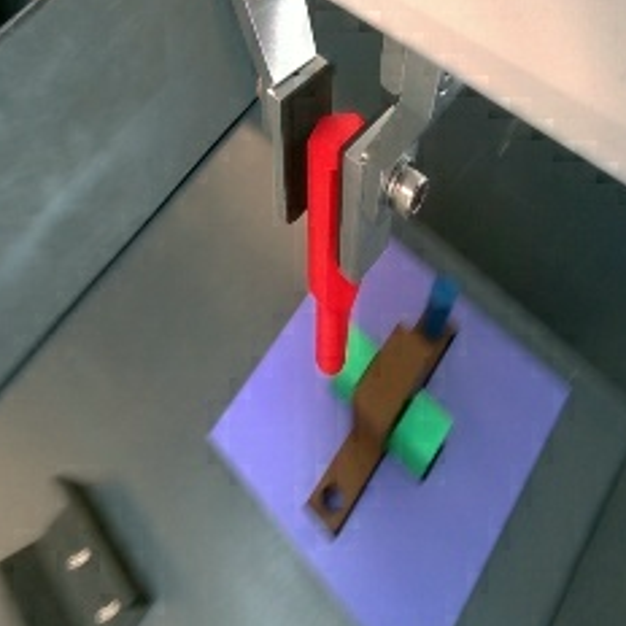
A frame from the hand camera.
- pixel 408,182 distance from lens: 11.1cm.
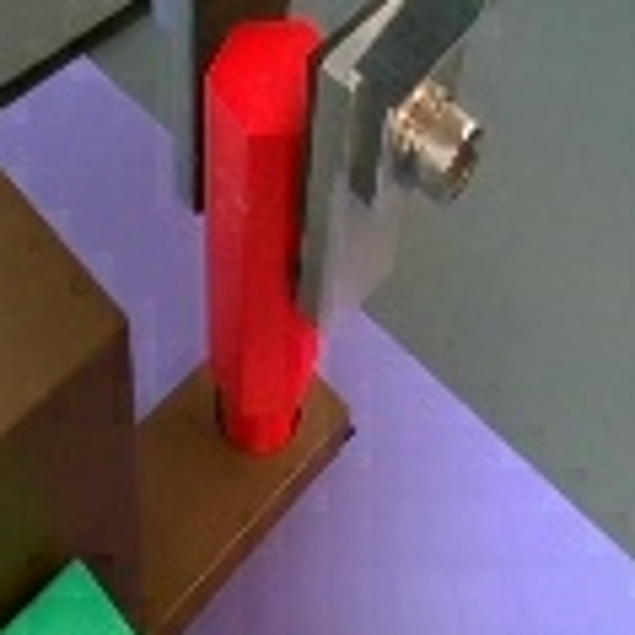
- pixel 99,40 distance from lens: 36.2cm.
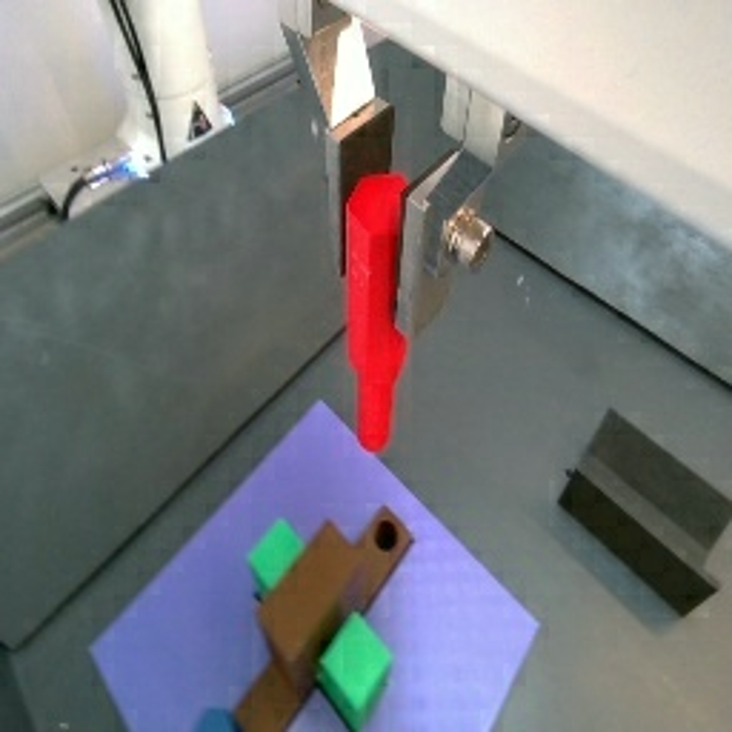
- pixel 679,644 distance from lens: 37.0cm.
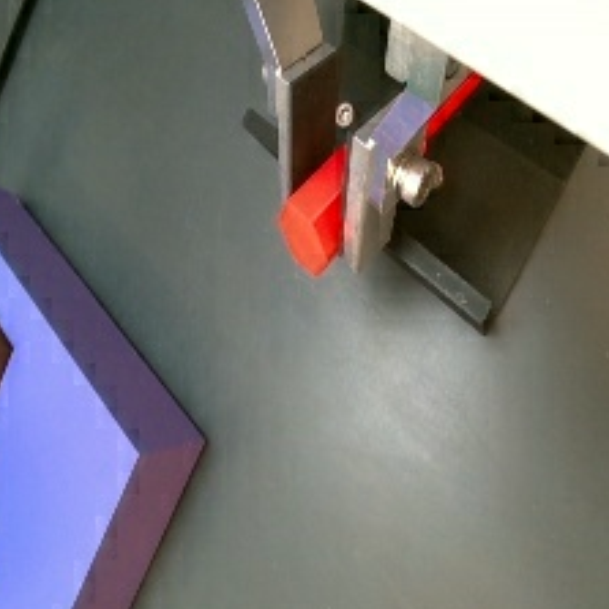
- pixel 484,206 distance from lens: 18.6cm.
